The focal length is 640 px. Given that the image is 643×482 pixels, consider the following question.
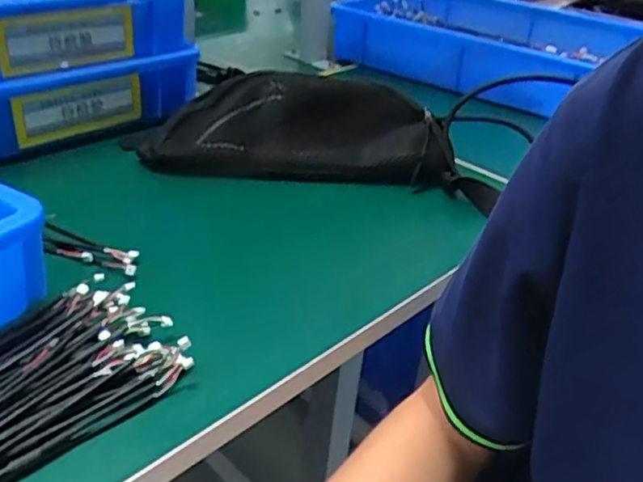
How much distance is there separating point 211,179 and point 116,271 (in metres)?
0.164

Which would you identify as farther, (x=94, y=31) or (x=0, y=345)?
(x=94, y=31)

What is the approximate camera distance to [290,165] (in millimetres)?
598

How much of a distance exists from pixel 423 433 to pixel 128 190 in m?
0.366

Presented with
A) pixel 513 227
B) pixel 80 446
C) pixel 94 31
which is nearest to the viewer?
pixel 513 227

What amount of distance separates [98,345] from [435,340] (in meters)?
0.201

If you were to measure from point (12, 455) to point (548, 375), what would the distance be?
25.8 cm

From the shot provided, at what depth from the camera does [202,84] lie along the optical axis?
2.726ft

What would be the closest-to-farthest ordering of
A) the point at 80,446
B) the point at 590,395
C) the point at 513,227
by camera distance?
1. the point at 590,395
2. the point at 513,227
3. the point at 80,446

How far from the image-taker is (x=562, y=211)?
0.264 metres

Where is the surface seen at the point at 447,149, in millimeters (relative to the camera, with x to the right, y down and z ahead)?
(120, -87, 604)

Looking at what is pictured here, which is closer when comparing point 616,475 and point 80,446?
point 616,475

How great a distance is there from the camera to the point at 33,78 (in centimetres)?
52.8

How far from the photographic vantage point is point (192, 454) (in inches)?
13.44

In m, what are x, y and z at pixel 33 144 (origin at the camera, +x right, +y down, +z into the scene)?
(-0.265, -0.089, 0.585)

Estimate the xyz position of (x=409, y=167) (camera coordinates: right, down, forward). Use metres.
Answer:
(0.083, -0.070, 0.599)

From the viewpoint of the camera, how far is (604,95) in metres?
0.250

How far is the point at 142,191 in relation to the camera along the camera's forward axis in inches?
23.84

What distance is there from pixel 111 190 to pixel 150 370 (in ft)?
0.918

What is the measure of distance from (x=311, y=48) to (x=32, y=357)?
886mm

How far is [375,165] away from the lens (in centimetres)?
59.0

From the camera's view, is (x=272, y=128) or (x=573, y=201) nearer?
(x=573, y=201)

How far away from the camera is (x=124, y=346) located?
14.97 inches
